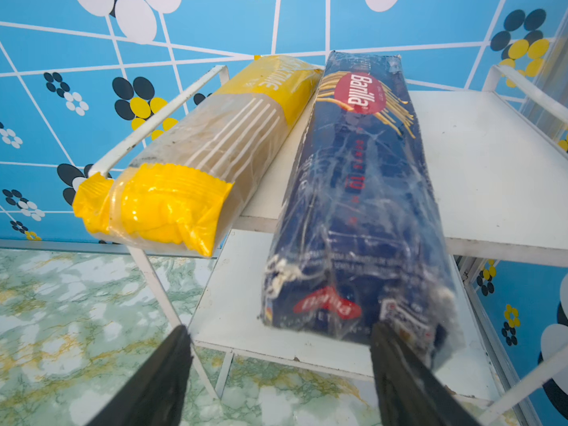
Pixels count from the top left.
<question>I want to know the distance between the gripper fingertips and the dark blue Barilla pack at [358, 267]. I need it in centimetres. A rough figure will do.</question>
<answer>approximately 4 cm</answer>
